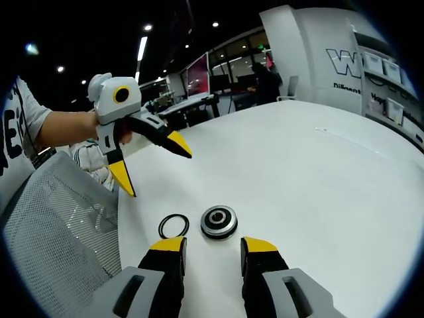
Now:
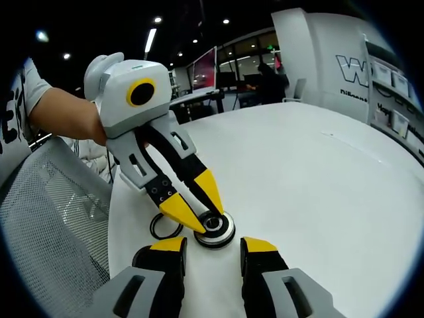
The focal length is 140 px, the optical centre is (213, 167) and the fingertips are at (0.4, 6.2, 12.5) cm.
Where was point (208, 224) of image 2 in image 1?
[213, 218]
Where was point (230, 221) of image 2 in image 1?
[233, 215]
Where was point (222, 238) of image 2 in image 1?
[226, 229]
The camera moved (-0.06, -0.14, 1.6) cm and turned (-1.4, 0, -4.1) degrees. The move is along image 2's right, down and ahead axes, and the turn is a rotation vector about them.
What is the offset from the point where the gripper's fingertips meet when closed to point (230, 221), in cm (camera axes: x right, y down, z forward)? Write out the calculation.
In image 1: (233, 215)
Lens distortion: small
Corrected for the turn = (233, 215) rotated by (1.4, 0, 4.1) degrees = (230, 213)
Parallax in y = 213 - 221 = -8 px, too small to triangulate
Depth by eye: about 13.3 cm
Right of the camera: about 1.7 cm
Down from the camera: about 5.4 cm
From the fingertips = (right, down, depth) - fingertips = (1.7, 5.4, 13.3) - (0.4, 6.2, 12.5) = (1.3, -0.8, 0.8) cm
Between the fingers? maybe
